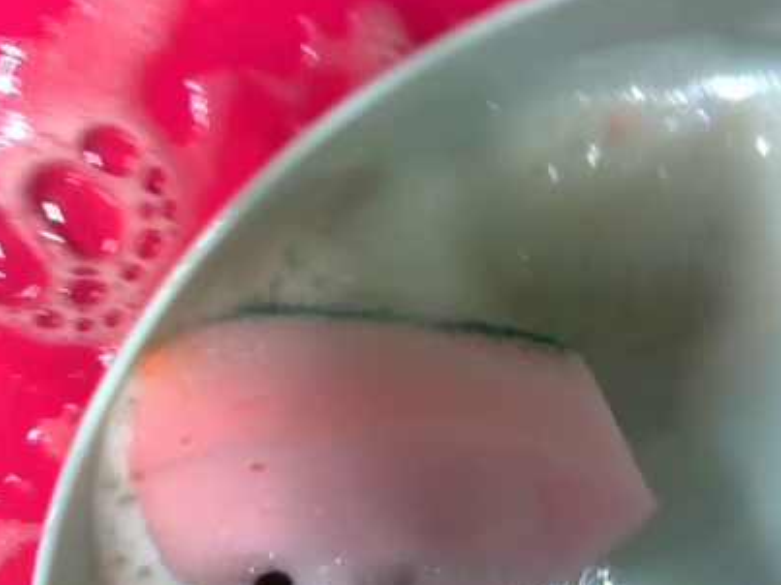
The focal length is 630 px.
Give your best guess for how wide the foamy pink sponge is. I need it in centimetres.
~3.3cm.
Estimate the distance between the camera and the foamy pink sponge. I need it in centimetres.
~8.0cm.
